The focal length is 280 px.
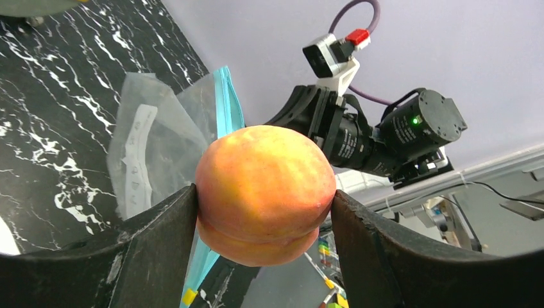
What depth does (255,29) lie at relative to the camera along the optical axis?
2.451 ft

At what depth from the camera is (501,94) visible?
25.12 inches

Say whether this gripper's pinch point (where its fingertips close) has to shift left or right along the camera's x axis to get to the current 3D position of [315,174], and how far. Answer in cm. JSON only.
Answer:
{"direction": "right", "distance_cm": 2.4}

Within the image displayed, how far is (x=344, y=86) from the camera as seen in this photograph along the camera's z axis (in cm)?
29.6

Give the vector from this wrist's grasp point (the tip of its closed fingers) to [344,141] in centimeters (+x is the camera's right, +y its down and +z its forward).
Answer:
(8.4, -3.5, 14.6)

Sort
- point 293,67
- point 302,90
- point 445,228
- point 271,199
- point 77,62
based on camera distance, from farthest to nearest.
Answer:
point 445,228
point 293,67
point 77,62
point 302,90
point 271,199

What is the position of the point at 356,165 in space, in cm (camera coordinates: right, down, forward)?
(10.3, 1.1, 31.9)

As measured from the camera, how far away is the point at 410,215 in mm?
838

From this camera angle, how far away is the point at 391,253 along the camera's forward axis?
2.88 inches

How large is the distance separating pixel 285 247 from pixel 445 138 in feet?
0.680

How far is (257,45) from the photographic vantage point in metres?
0.763

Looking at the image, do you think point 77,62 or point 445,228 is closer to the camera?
point 77,62

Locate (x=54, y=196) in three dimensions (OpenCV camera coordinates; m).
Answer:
(-0.272, 0.051, 0.349)

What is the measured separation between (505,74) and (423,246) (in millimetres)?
771

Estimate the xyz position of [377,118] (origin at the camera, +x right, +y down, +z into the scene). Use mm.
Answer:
(297, -103, 744)

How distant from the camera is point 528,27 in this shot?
1.876 ft

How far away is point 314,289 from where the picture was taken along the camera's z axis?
76.4 cm

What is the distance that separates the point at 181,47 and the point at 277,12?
26.6 cm

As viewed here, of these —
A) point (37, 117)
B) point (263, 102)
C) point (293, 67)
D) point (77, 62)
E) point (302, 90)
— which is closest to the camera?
point (302, 90)

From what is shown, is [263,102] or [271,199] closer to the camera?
[271,199]

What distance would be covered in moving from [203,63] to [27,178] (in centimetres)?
54.0

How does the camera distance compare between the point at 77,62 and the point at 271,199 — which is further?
the point at 77,62

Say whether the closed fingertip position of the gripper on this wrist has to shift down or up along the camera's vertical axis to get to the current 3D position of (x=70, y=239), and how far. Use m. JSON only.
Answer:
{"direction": "down", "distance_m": 0.086}

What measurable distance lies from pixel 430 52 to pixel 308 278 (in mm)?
652

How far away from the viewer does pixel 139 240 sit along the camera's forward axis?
0.080 metres

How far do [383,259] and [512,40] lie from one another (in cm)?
76.3

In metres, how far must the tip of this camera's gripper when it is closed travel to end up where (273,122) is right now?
0.165
